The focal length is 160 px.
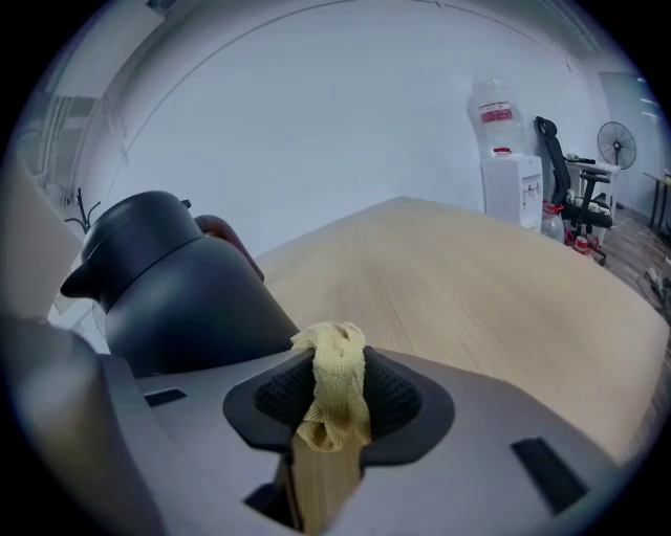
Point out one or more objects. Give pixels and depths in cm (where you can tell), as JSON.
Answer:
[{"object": "bunched yellow cloth", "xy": [338, 359], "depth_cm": 9.8}, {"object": "fan", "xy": [618, 141]}, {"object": "dark kettle", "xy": [173, 288]}, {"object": "light wooden table", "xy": [472, 277], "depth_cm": 18.8}, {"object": "water dispenser", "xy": [509, 173]}, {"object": "office chair", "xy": [559, 158]}]

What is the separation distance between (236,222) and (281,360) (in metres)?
1.062

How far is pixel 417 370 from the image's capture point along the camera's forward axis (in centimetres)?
6.9

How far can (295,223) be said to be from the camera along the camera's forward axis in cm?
90.3

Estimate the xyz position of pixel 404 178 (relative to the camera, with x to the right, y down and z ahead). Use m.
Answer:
(0.369, -0.512, 0.791)

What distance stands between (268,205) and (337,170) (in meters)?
0.433

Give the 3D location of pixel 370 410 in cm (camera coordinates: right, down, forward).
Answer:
(2.2, 9.5, 8.5)

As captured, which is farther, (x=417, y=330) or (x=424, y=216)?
(x=424, y=216)

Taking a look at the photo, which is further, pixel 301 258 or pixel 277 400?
pixel 301 258

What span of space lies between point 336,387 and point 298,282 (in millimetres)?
331

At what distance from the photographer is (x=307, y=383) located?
9.2cm

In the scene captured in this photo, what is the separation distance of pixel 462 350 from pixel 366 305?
0.140m

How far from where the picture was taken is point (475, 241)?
0.248 m

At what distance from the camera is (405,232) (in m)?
0.397

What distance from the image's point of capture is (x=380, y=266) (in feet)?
1.019

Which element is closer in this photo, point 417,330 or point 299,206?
point 417,330

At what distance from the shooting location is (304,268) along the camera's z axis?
46.4 cm

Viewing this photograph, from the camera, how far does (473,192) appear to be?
2.635 ft
